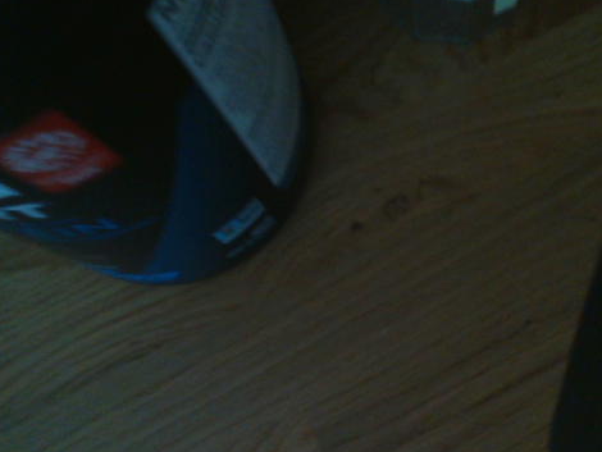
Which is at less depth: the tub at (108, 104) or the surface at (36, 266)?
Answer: the tub at (108, 104)
